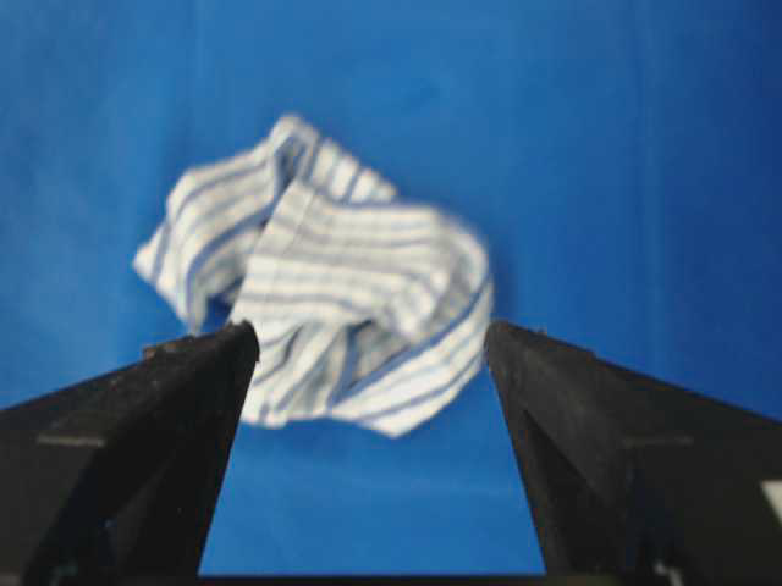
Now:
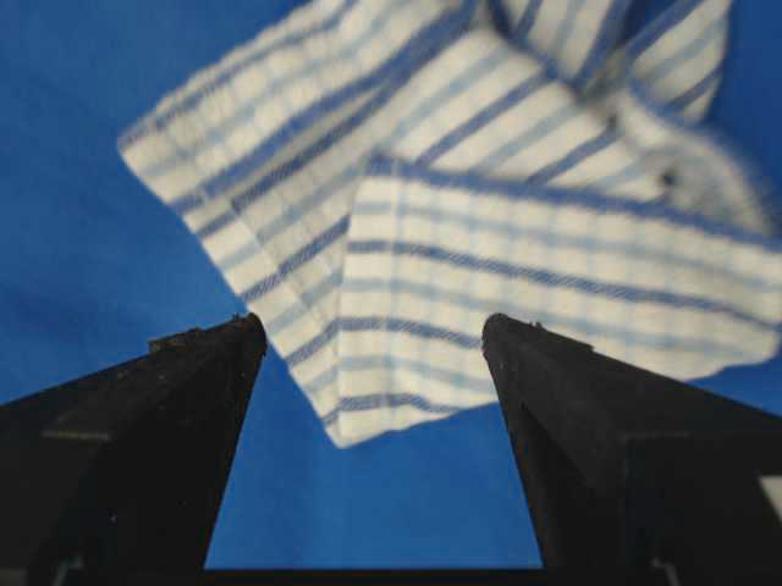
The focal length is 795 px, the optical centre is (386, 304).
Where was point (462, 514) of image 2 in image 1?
[269, 564]
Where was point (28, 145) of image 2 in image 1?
out of view
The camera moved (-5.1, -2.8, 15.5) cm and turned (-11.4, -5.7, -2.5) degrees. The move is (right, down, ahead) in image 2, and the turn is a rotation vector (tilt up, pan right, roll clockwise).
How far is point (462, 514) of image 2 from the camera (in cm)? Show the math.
In image 1: (269, 564)
Lens distortion: small
With the camera's turn undone = (269, 564) rotated by (11.4, 5.7, 2.5) degrees = (345, 392)
Parallax in y = 392 − 514 = -122 px
Pixels from centre = 392 − 304 = 88 px
Depth = (focal length × move down − pixels from centre × move ahead) ÷ parallax = (795 × (-2.8) − 88 × 15.5) ÷ (-122) = (-2226 − 1364) ÷ (-122) = -3590 ÷ (-122) = 29.4 cm
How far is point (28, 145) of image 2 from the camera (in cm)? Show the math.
In image 1: out of view, so can't triangulate
Estimated depth ≈ 28.3 cm
